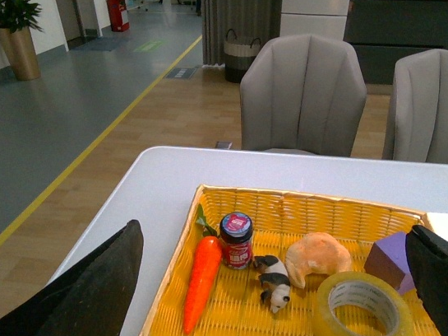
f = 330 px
**Estimate the gripper-frame move that brings the fingertips to the tape seen at (x=355, y=288).**
Right 143 millimetres; down 287 millimetres; forward 214 millimetres.

**Need the left-right offset of the yellow basket seen at (x=237, y=325) wrt the fingertips.**
Left 14 millimetres.

**If the end effector travels 300 millimetres straight along where it's pointed, does it stop short of the yellow basket seen at (x=237, y=325)?**
No.

